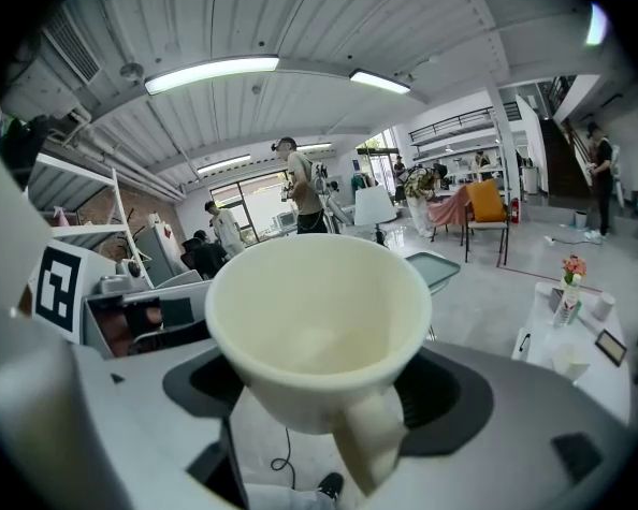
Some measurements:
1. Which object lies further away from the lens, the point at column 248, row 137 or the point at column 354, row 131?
the point at column 354, row 131
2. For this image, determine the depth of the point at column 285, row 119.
2.60 m
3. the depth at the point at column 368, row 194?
0.71 m
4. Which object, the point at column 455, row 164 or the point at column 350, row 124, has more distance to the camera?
the point at column 350, row 124
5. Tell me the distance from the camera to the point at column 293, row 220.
2.38 m
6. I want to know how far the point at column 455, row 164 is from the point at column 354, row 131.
2.64 m
